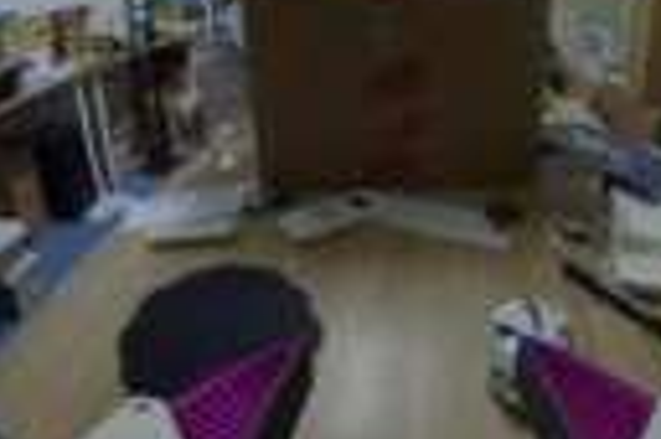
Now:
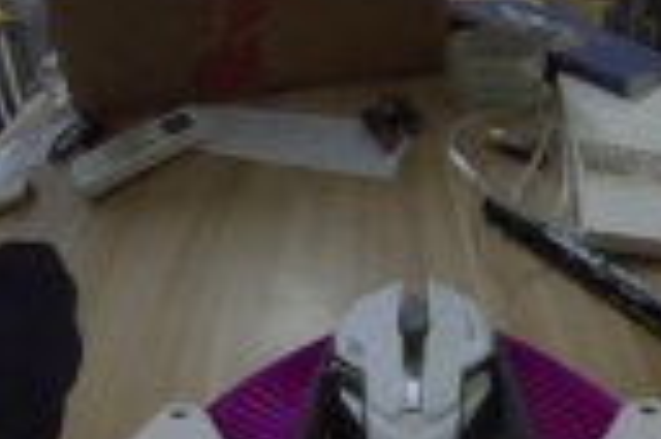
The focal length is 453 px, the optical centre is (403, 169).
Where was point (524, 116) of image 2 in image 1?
[586, 215]
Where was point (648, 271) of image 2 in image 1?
[654, 303]
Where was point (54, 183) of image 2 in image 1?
[258, 229]
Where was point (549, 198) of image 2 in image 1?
[600, 263]
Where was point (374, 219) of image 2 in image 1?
[500, 270]
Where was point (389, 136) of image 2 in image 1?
[505, 224]
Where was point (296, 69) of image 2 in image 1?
[437, 173]
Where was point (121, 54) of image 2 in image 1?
[310, 145]
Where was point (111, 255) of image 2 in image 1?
[330, 280]
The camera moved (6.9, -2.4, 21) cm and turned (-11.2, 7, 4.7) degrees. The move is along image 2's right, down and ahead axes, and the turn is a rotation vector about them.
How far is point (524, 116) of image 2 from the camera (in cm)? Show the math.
Match in image 1: (586, 215)
Lens distortion: too large to triangulate
Estimated depth ≈ 38.9 cm
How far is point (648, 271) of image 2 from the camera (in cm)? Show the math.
Match in image 1: (654, 303)
Lens distortion: too large to triangulate
Estimated depth ≈ 23.7 cm
